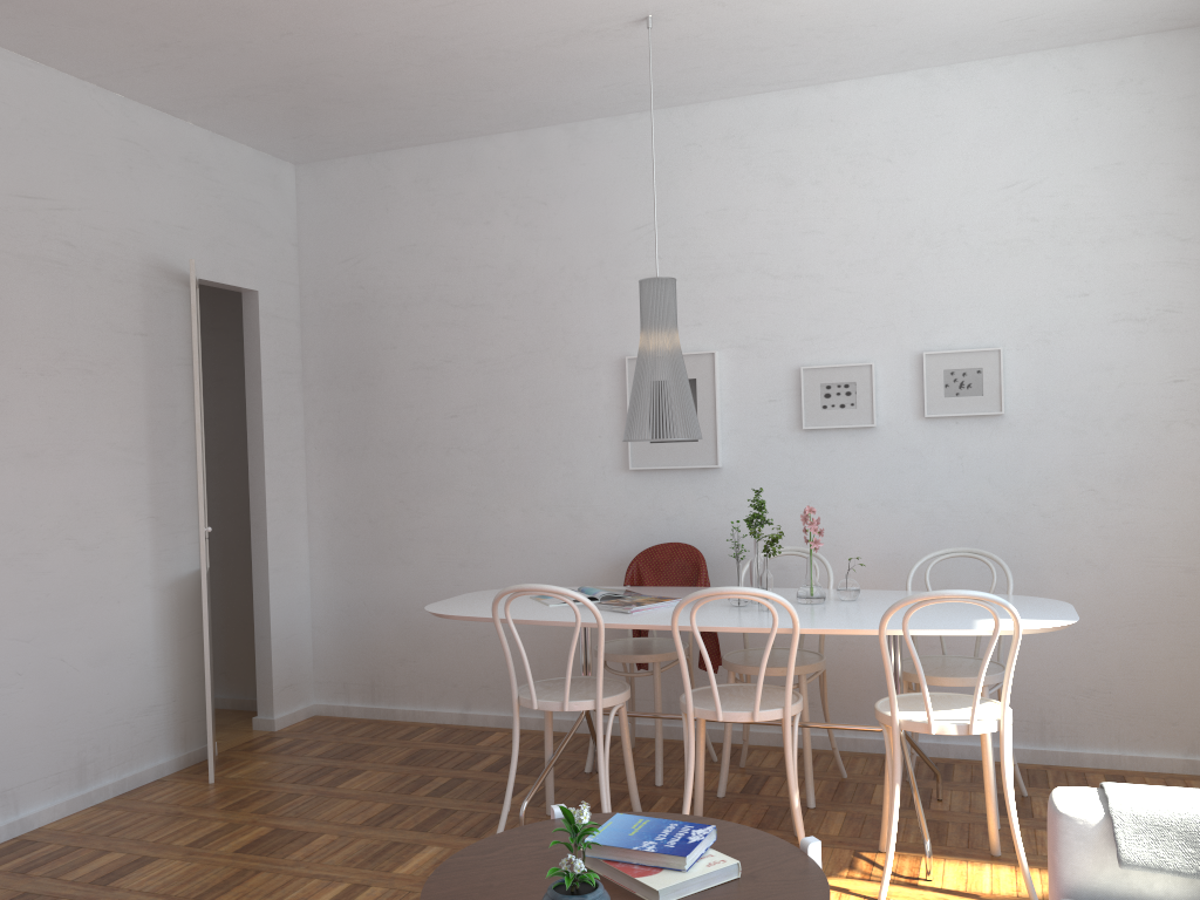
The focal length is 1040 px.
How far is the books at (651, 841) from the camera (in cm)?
165.3
